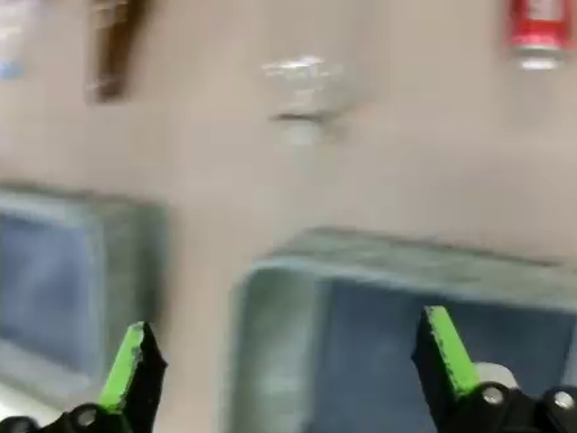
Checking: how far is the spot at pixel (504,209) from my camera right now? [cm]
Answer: The depth is 33.1 centimetres.
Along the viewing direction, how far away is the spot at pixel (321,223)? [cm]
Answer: About 37.6 centimetres from the camera.
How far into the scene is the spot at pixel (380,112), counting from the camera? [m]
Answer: It's about 0.358 metres away.
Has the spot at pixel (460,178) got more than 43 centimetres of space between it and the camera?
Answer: no
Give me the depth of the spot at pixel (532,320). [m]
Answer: The spot at pixel (532,320) sits about 0.317 metres away.
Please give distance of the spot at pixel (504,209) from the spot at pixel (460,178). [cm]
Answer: Best guess: 4.2 centimetres.
